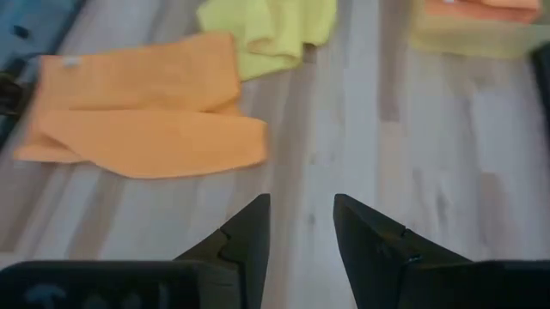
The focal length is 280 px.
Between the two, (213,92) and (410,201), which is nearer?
(410,201)

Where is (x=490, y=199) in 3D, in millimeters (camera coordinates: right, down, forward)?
(264, 53, 340)

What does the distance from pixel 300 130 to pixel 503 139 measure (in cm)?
27.2

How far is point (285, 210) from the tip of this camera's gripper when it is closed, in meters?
0.235

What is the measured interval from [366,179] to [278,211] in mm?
119

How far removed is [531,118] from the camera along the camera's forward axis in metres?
0.381

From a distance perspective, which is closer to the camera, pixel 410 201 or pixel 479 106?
pixel 410 201

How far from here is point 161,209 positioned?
0.341 meters

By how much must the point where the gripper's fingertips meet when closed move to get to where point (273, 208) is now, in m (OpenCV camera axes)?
(-0.014, 0.045, 0.232)

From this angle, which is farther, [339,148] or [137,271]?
[339,148]

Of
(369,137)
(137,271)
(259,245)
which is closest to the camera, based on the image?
(137,271)

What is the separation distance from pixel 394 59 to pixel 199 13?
1.018 feet

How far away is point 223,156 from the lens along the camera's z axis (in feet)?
1.158

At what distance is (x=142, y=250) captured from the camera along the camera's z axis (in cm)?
32.3

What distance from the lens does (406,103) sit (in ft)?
1.291

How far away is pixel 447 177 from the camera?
13.86 inches

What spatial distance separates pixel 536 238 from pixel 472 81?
0.223 meters

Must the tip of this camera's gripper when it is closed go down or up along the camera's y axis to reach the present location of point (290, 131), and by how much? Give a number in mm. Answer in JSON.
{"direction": "up", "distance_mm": 52}

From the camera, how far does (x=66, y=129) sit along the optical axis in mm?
356

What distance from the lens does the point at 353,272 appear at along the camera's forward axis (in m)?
0.086

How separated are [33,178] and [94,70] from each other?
0.176 metres

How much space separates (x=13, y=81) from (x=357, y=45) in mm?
490

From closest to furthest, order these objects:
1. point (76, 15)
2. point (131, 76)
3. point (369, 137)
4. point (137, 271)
point (137, 271) < point (369, 137) < point (131, 76) < point (76, 15)

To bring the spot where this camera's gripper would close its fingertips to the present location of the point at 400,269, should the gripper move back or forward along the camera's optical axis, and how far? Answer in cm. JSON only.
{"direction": "back", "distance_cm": 4.9}

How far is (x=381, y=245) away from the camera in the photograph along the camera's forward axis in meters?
0.067

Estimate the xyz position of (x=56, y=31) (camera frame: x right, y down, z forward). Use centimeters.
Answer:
(-35.8, -20.4, 45.0)

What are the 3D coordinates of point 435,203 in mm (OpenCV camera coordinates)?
(195, 58, 340)
